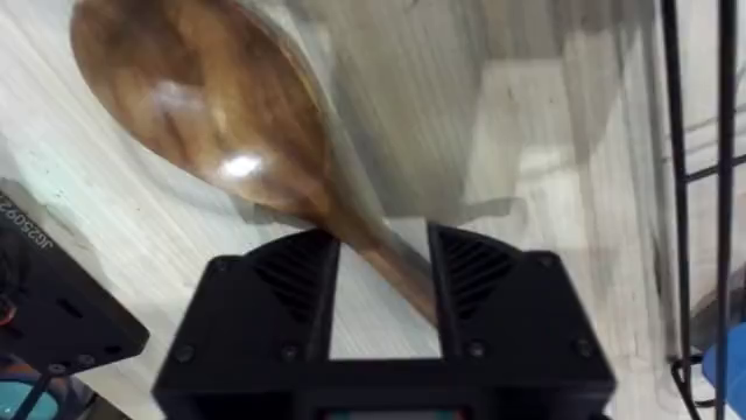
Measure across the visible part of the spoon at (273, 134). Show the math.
Real size ≈ 5.7 cm
Edge pixels: (237, 195), (309, 77)
Size in pixels = √((309 - 237)² + (195 - 77)²) = 138 px
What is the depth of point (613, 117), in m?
0.176
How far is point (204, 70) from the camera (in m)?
0.152
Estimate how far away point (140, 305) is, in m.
0.232
